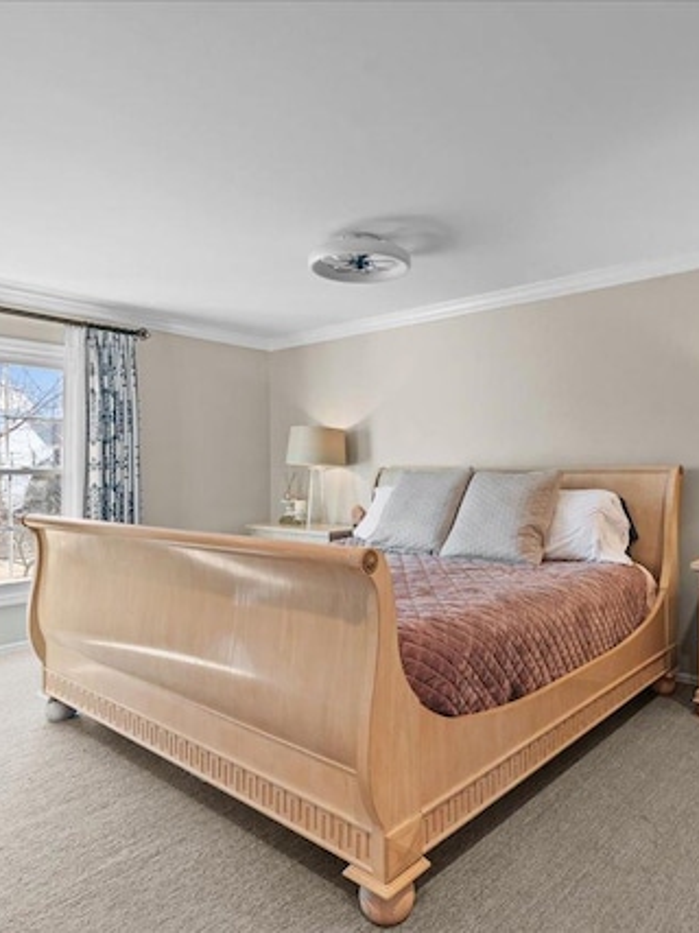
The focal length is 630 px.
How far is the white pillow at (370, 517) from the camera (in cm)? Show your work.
Endpoints: (388, 485), (358, 540)
Real span ~ 40.3 cm
Apparent span = sqrt((388 - 358)**2 + (540 - 485)**2) = 63 px
Distance from the camera = focal length * real span / apparent span = 630 * 40.3 / 63 = 403.0 cm
